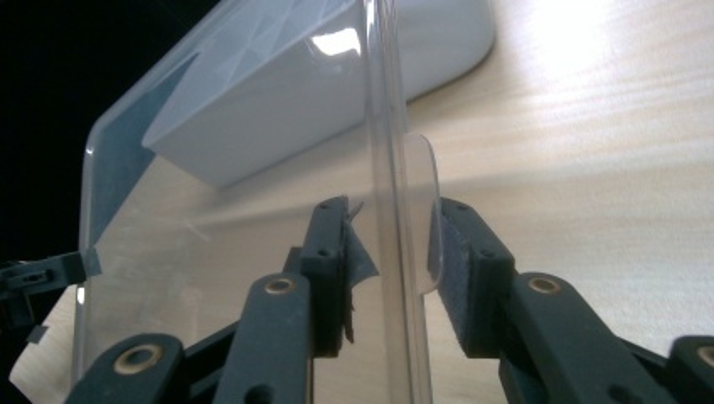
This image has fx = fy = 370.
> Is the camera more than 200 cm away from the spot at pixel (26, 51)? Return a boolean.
False
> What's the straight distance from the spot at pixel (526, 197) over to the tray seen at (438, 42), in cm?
10.9
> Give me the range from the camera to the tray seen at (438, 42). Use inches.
8.6
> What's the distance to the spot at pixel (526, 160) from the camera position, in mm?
183
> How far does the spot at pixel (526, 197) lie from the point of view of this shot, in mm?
172
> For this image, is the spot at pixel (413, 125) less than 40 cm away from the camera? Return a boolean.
True
